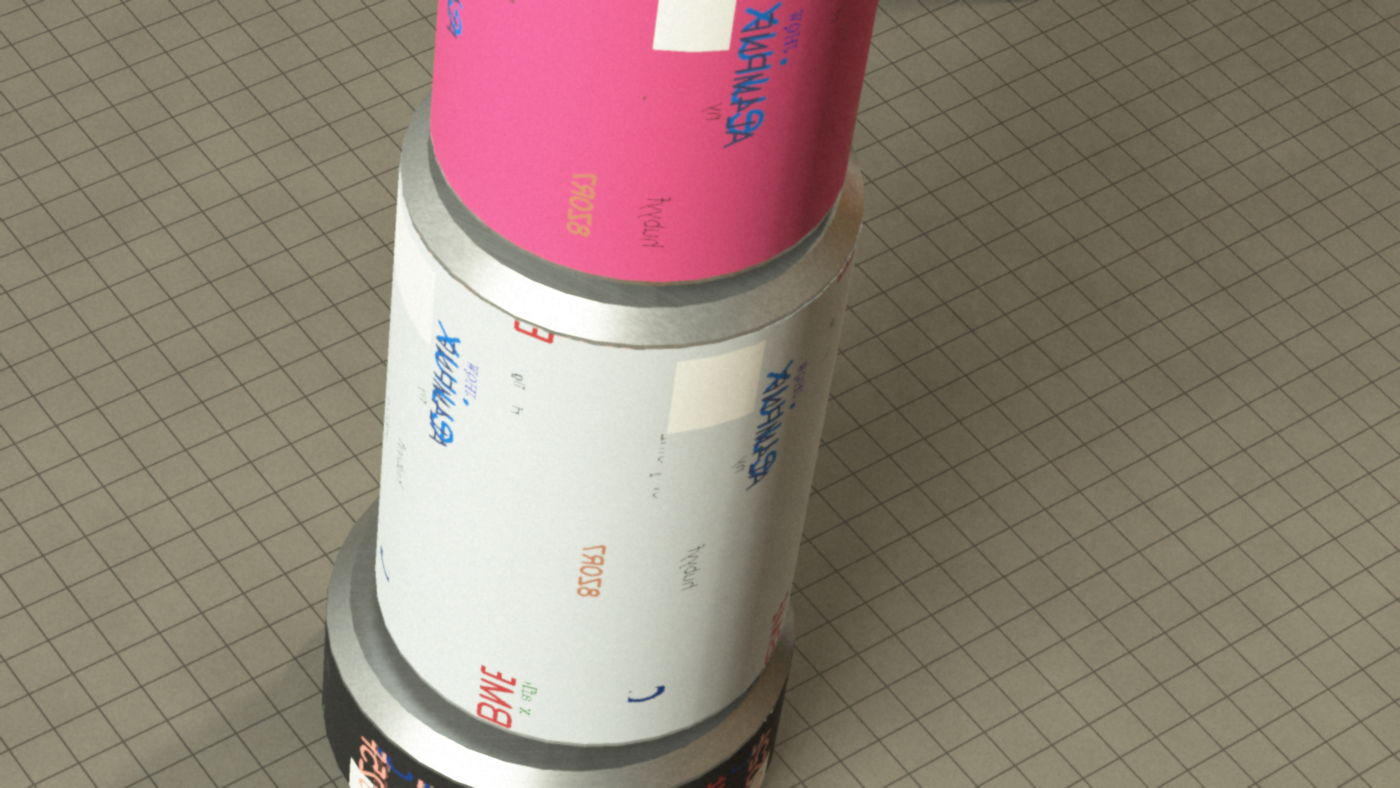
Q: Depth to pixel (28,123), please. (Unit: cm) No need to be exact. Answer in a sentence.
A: Measured from the camera, pixel (28,123) is 76 centimetres away.
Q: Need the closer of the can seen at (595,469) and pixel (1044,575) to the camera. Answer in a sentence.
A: In the comparison between the can seen at (595,469) and pixel (1044,575), the closer to the camera is the can seen at (595,469).
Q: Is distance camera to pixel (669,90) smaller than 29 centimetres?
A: nope
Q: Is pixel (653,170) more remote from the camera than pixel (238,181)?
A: nope
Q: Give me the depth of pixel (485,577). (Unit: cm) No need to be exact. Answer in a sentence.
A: The camera's distance to pixel (485,577) comes out to 59 centimetres.
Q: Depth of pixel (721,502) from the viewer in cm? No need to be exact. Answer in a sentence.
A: Relative to the camera, pixel (721,502) sits at a depth of 58 centimetres.
